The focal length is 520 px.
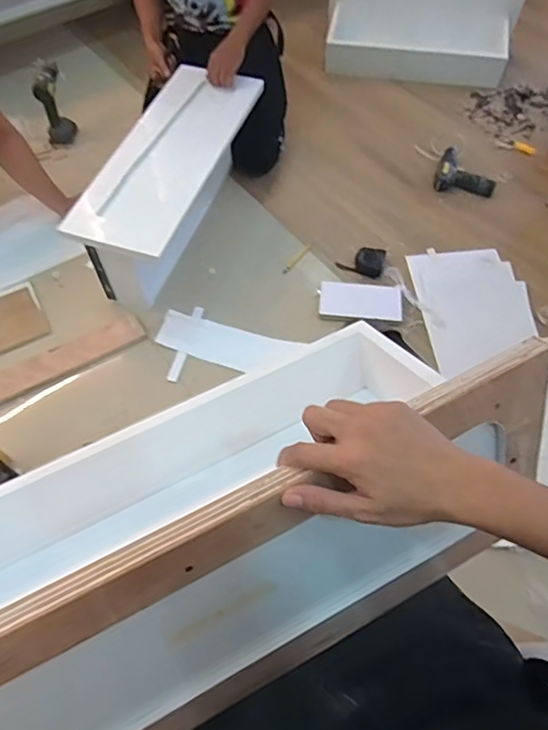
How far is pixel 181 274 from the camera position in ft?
4.91

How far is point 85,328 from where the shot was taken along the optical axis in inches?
56.13

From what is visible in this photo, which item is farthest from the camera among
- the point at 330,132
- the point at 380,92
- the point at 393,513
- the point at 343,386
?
the point at 380,92

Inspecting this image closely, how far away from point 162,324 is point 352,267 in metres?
0.57

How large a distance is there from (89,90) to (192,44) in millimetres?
600

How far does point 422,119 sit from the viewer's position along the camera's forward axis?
2.04 meters

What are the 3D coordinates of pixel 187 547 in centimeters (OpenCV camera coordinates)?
(-6.4, 13.5, 38.6)

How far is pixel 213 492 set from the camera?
0.75m

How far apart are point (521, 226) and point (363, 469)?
150.2 centimetres

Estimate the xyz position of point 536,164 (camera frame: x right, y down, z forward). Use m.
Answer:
(0.898, -0.688, 1.788)

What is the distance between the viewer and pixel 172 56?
157.3 centimetres

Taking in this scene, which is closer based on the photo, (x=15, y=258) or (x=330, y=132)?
(x=15, y=258)

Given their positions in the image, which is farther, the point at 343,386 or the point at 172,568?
the point at 343,386

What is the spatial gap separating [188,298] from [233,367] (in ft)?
0.91

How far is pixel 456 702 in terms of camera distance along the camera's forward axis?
0.44 metres

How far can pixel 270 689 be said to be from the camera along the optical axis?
50.1 centimetres

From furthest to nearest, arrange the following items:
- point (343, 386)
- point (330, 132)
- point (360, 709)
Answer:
point (330, 132)
point (343, 386)
point (360, 709)

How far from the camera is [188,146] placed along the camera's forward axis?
139.6 centimetres

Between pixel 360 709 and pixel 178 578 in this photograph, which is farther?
pixel 360 709

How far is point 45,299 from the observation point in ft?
4.81

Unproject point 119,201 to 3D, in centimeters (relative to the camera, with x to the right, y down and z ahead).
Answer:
(-38.2, -40.4, 128.8)

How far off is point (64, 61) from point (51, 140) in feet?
1.74

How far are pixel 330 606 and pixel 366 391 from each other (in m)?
0.33
